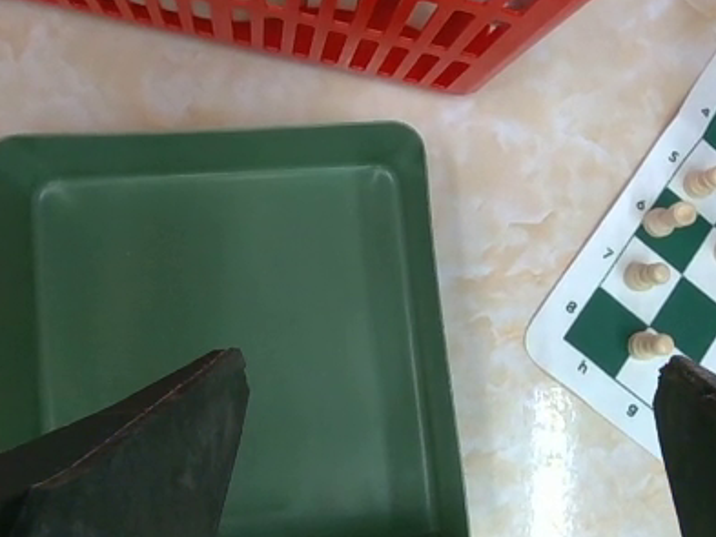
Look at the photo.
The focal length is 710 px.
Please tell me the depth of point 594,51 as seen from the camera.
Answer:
Approx. 15.9 inches
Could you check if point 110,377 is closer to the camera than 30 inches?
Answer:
Yep
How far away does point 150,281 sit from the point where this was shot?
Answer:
Approx. 14.1 inches
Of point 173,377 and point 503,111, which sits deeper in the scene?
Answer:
Point 503,111
